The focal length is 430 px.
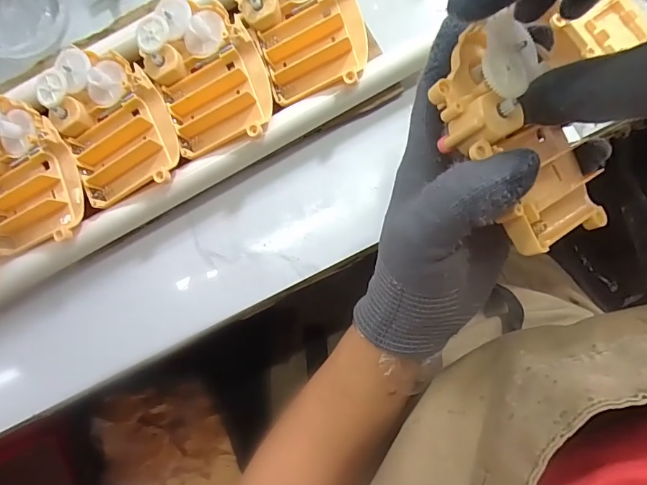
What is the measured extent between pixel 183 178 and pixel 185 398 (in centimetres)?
71.8

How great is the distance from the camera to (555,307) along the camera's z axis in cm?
36.6

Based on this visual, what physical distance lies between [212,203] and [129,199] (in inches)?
2.12

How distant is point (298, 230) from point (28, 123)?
18.4 cm

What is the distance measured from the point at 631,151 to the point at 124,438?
0.968m

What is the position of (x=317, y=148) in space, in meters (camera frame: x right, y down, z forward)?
(-0.006, -0.065, 0.312)

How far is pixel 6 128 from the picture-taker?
0.267 m

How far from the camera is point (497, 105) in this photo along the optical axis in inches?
7.21

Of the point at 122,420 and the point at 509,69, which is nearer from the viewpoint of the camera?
the point at 509,69

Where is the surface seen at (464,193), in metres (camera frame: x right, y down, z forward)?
(0.053, -0.018, 0.169)

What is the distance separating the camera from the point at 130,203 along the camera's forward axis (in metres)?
0.279

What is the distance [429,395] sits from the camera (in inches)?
8.69

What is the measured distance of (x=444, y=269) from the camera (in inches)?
7.27

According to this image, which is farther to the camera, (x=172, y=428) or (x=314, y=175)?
(x=172, y=428)

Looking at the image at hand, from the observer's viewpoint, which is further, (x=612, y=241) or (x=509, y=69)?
(x=612, y=241)

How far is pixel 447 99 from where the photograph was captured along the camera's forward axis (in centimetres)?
19.0

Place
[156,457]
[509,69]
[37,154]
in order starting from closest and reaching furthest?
1. [509,69]
2. [37,154]
3. [156,457]

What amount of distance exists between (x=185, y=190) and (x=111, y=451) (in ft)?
2.534

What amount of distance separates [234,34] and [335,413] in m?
0.238

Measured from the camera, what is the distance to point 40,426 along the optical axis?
763 millimetres

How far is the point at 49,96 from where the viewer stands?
0.890 ft

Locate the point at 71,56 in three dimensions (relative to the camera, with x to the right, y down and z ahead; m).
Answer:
(-0.161, -0.117, 0.282)

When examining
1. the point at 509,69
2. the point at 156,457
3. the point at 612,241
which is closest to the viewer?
the point at 509,69
